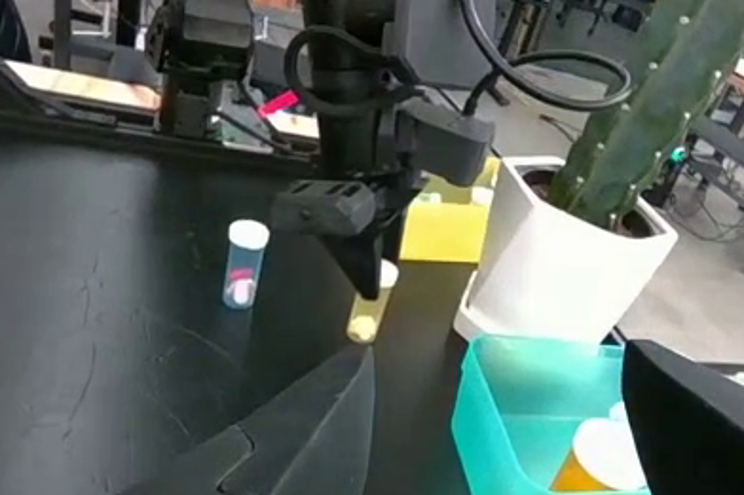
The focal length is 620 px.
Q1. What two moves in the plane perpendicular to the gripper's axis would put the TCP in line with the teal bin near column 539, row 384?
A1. Right: 1.9 in / down: 6.7 in.

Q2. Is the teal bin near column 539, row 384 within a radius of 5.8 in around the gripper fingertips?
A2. No.

